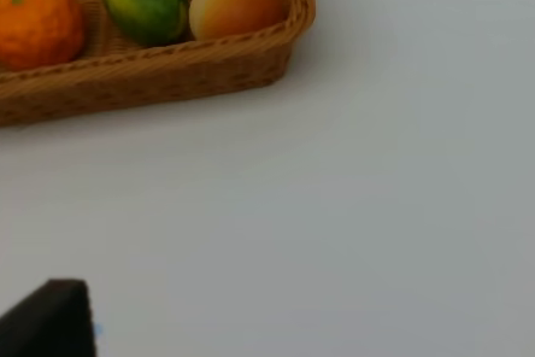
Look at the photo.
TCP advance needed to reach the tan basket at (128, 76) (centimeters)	37.1
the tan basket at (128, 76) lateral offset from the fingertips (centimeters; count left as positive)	13.3
